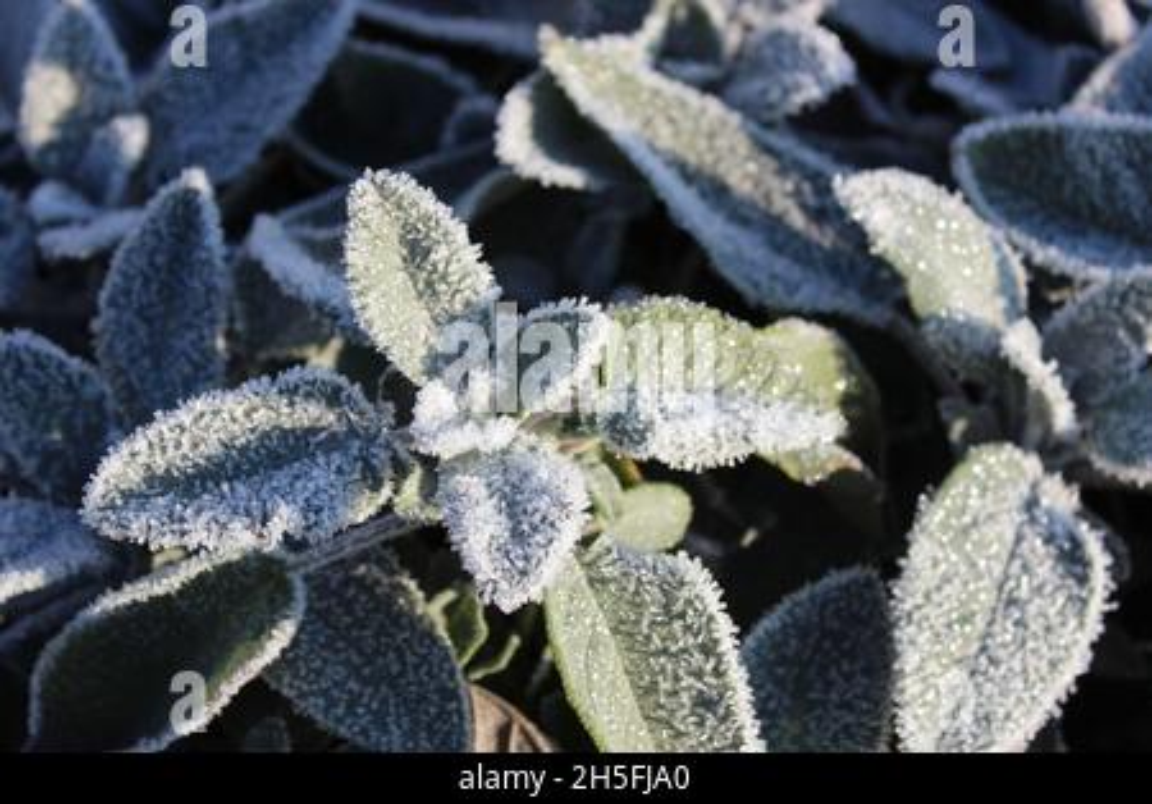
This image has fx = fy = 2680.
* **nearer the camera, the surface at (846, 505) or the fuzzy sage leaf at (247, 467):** The fuzzy sage leaf at (247, 467).
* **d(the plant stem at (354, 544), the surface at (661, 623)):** 47 mm.
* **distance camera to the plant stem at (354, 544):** 383 mm.
